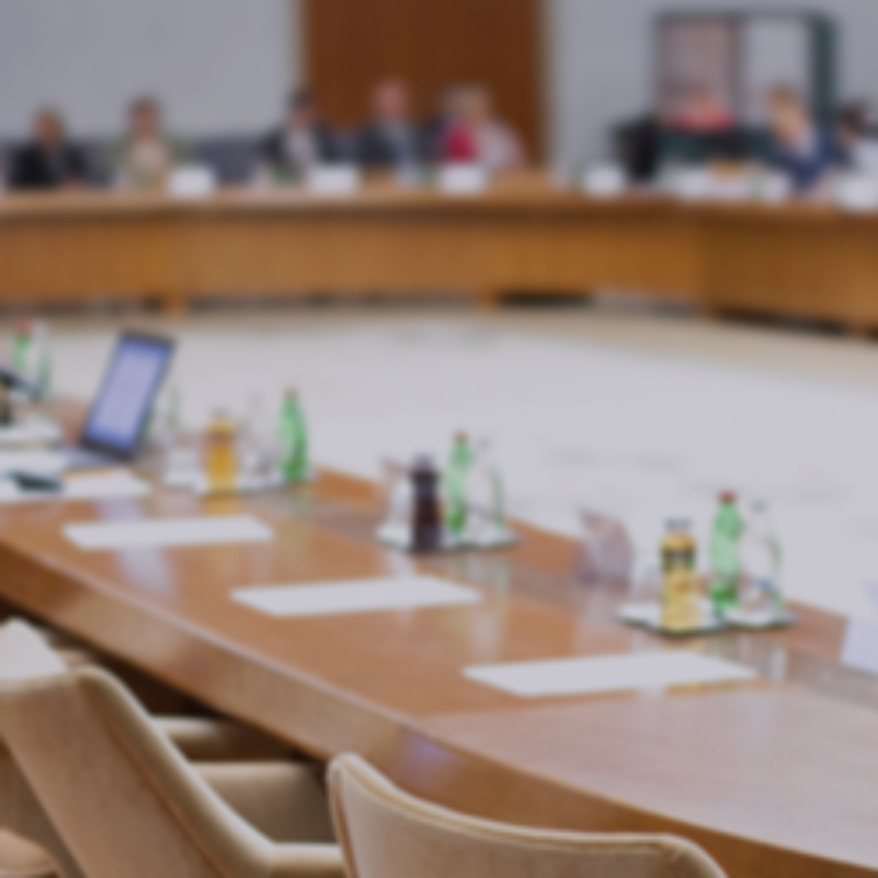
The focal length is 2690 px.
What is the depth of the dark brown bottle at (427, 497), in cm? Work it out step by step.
Opposite edges: (425, 454), (426, 552)
Real size ≈ 15.8 cm
Size in the image = √((426 - 425)² + (552 - 454)²) = 98 px
Distance from the camera = focal length × real size / size in the image = 2690 × 15.8 / 98 = 433.7 cm
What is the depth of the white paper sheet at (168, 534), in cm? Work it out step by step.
Opposite edges: (66, 537), (269, 526)
Real size ≈ 33.8 cm
Size in the image = √((269 - 66)² + (537 - 526)²) = 203 px
Distance from the camera = focal length × real size / size in the image = 2690 × 33.8 / 203 = 447.9 cm
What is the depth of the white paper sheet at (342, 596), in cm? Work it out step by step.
Opposite edges: (244, 605), (472, 589)
Real size ≈ 33.0 cm
Size in the image = √((472 - 244)² + (605 - 589)²) = 229 px
Distance from the camera = focal length × real size / size in the image = 2690 × 33.0 / 229 = 387.6 cm
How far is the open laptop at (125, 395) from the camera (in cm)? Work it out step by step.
Opposite edges: (150, 333), (103, 457)
Real size ≈ 27.3 cm
Size in the image = √((150 - 103)² + (457 - 333)²) = 133 px
Distance from the camera = focal length × real size / size in the image = 2690 × 27.3 / 133 = 552.2 cm
